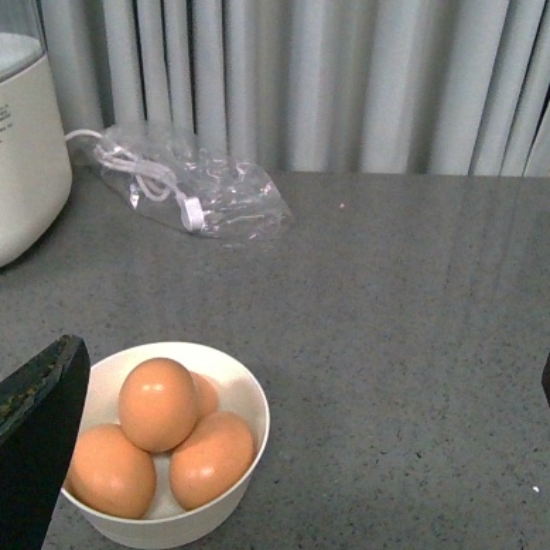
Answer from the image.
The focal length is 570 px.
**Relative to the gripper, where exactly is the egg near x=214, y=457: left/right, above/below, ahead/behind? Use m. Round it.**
left: 0.03m / down: 0.18m / forward: 0.11m

